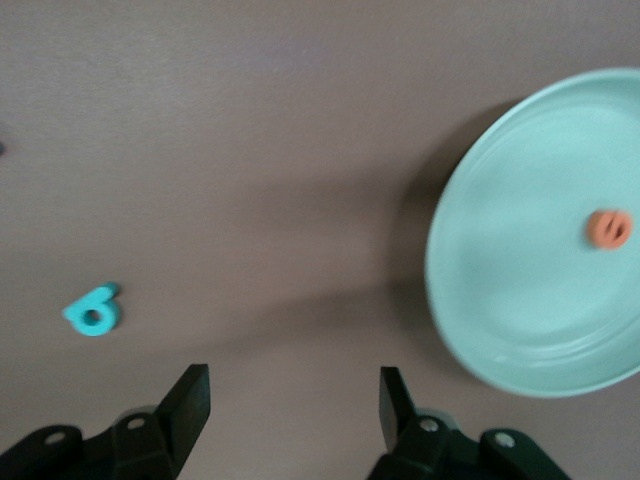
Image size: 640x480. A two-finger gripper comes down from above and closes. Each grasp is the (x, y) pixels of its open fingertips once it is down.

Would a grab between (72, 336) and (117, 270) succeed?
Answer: Yes

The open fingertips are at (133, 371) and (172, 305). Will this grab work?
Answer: No

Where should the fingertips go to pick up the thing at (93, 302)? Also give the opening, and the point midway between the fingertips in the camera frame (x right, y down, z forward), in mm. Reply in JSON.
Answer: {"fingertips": [[73, 280], [128, 337]], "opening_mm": 48, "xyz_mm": [-135, 42, 235]}

